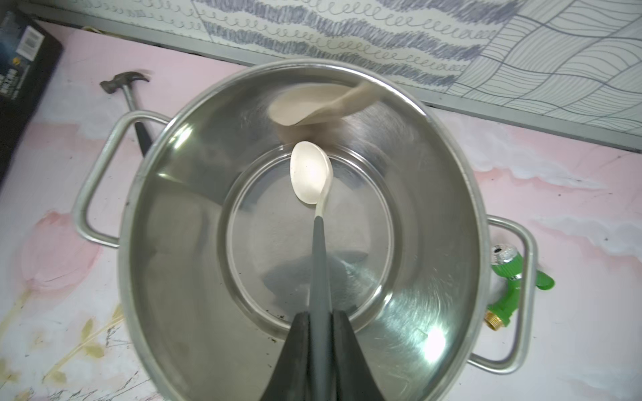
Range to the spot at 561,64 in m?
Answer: The spot at 561,64 sits about 0.291m away.
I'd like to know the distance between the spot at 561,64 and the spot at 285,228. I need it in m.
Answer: Straight line: 0.419m.
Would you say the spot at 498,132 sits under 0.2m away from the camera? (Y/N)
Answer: N
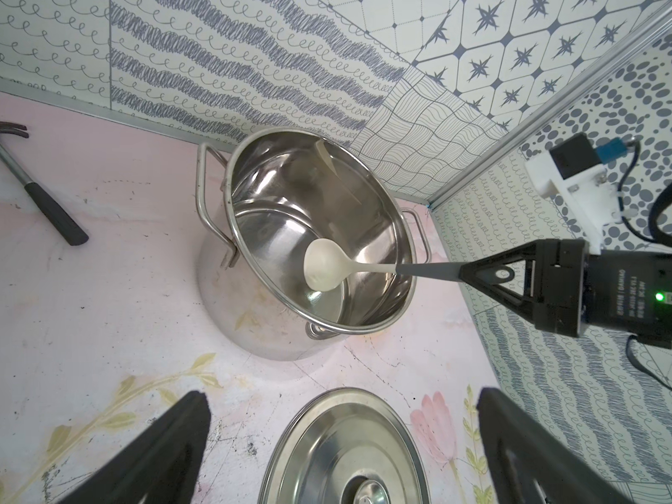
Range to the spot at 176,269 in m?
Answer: The spot at 176,269 sits about 0.378m away.
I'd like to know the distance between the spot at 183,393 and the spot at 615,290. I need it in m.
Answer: Straight line: 0.409m.
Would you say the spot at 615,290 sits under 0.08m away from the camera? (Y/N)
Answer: N
